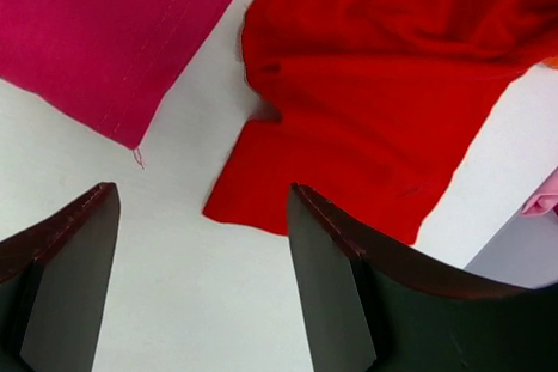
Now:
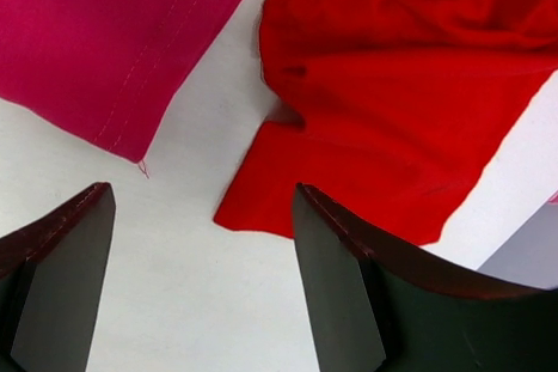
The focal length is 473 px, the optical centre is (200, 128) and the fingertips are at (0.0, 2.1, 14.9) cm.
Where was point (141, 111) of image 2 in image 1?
[137, 103]
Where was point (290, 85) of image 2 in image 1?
[270, 85]
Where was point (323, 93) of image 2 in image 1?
[299, 93]
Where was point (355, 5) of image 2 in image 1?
[323, 13]
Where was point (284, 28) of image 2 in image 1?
[263, 33]
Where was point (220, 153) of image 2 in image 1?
[208, 148]
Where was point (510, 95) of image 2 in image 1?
[472, 101]
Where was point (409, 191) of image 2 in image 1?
[384, 190]
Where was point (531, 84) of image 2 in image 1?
[490, 92]
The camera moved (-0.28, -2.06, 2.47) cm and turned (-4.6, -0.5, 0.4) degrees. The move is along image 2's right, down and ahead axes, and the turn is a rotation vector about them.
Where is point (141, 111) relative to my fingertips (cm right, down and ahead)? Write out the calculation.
Match in image 1: (137, 103)
Lens distortion: small
Corrected for the turn = (137, 103) rotated by (4.6, 0.5, -0.4) degrees = (140, 65)
Shift in y = 65 - 111 = -46 px
Pixels from centre = 65 - 128 = -63 px
Depth = (focal length * move down - pixels from centre * move ahead) / shift = (473 * (-2.06) - (-63) * 2.47) / (-46) = (-974.38 - (-155.61)) / (-46) = -818.77 / (-46) = 17.8 cm
Right of the camera = (x - centre x) * depth / focal length = (141 - 200) * 17.8 / 473 = -2.2 cm
Down from the camera = (y - centre y) * depth / focal length = (111 - 128) * 17.8 / 473 = -0.6 cm
From the fingertips = (right, down, depth) - fingertips = (-2.2, -0.6, 17.8) - (0.0, 2.1, 14.9) = (-2.2, -2.7, 2.9) cm
Would closing now pinch that exact spot? no
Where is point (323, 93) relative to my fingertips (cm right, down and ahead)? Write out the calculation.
Match in image 1: (299, 93)
Lens distortion: small
Corrected for the turn = (299, 93) rotated by (4.6, 0.5, -0.4) degrees = (304, 54)
Shift in y = 54 - 93 = -39 px
Pixels from centre = 54 - 128 = -74 px
Depth = (focal length * move down - pixels from centre * move ahead) / shift = (473 * (-2.06) - (-74) * 2.47) / (-39) = (-974.38 - (-182.78)) / (-39) = -791.6 / (-39) = 20.3 cm
Right of the camera = (x - centre x) * depth / focal length = (323 - 200) * 20.3 / 473 = 5.3 cm
Down from the camera = (y - centre y) * depth / focal length = (93 - 128) * 20.3 / 473 = -1.5 cm
From the fingertips = (right, down, depth) - fingertips = (5.3, -1.5, 20.3) - (0.0, 2.1, 14.9) = (5.3, -3.6, 5.4) cm
Would closing now pinch that exact spot? no
